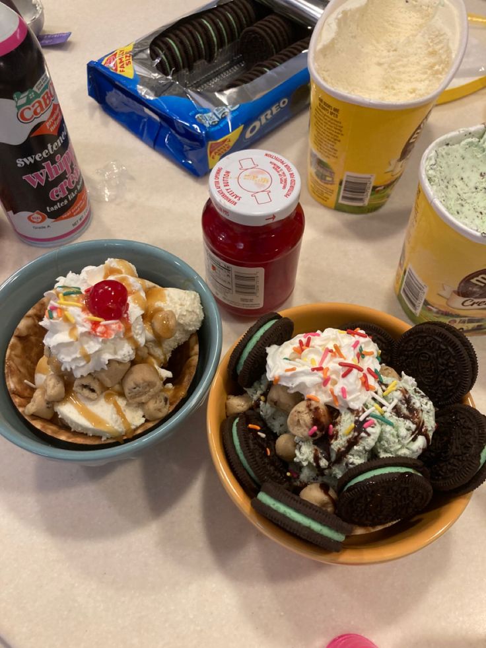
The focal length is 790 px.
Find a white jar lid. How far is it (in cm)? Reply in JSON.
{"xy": [254, 187], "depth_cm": 47.1}
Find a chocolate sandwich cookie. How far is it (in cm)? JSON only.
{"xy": [300, 516], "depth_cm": 37.9}
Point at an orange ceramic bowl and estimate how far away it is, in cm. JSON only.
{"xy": [352, 545], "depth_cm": 40.8}
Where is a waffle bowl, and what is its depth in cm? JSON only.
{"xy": [55, 427], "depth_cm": 44.6}
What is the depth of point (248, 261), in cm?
48.5
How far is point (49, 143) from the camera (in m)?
0.500
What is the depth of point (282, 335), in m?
0.440
